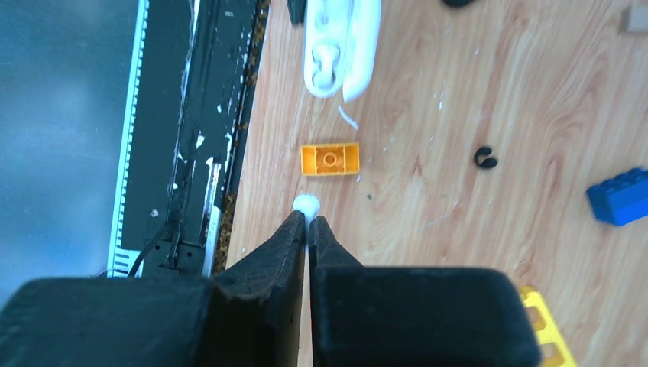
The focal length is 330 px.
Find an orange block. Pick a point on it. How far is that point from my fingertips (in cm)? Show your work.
Where the fingertips would meet: at (307, 221), depth ≈ 14.9 cm
Orange block: at (329, 160), depth ≈ 35.2 cm
Forward = object depth - fingertip depth = 35.2 - 14.9 = 20.3 cm
Right of the fingertips ≈ 1.6 cm
Down from the fingertips ≈ -4.1 cm
Straight-line distance = sqrt(forward^2 + right^2 + down^2) = sqrt(20.3^2 + 1.6^2 + (-4.1)^2) = 20.8 cm
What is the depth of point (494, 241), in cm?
39.3
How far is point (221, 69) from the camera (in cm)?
37.1
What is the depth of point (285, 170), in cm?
38.6
